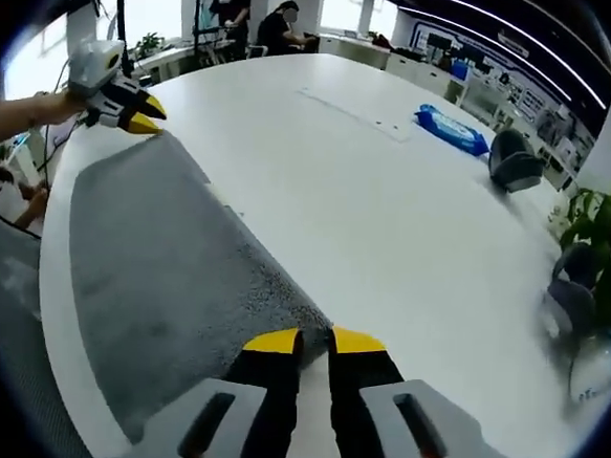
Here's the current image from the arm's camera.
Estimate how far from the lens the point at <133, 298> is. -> 132 millimeters
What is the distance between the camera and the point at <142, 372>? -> 99 millimeters
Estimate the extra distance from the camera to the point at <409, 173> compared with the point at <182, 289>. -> 119 millimeters
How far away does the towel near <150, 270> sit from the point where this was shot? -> 150 millimeters
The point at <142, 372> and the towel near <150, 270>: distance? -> 85 millimeters
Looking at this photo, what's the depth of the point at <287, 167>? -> 245 millimeters
